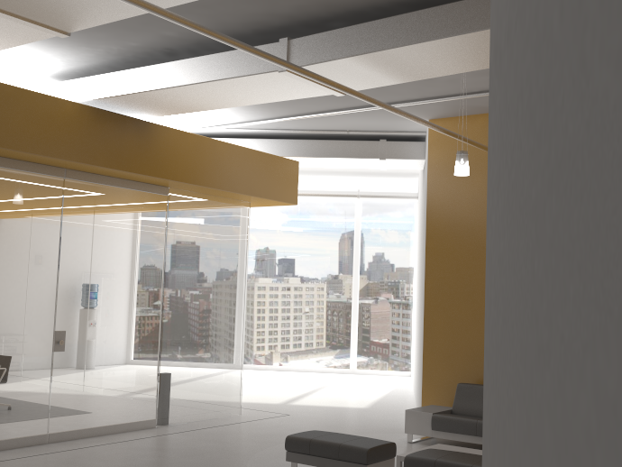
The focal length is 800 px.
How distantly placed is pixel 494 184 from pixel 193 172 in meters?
7.93

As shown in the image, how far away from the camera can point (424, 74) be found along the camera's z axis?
7778 millimetres

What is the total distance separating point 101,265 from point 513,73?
8.18 m

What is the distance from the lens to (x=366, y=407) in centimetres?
1356

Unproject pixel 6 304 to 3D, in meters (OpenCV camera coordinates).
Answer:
(-3.44, 0.80, 9.12)

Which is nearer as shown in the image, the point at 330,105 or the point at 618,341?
the point at 618,341

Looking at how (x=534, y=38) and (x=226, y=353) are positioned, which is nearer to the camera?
(x=534, y=38)

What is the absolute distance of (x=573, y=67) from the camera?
1813 millimetres

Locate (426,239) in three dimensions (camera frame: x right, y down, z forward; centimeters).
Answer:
(168, 8, 1158)

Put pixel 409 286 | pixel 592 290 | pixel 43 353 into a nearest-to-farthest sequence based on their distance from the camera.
pixel 592 290
pixel 43 353
pixel 409 286

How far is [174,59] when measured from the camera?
9202mm

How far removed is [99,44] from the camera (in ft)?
28.8

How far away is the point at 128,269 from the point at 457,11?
5.80 metres

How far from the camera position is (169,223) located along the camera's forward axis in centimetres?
1115

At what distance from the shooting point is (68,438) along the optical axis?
9.75 metres

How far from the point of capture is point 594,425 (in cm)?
154

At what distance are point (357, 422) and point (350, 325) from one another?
7.73m

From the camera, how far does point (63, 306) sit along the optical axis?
383 inches

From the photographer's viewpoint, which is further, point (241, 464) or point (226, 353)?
point (226, 353)

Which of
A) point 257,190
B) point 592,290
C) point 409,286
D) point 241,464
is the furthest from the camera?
point 409,286

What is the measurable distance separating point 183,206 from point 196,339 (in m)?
1.93

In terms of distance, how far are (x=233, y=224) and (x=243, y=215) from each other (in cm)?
28

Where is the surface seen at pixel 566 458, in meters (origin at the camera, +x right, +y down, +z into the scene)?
(0.57, 0.50, 1.78)
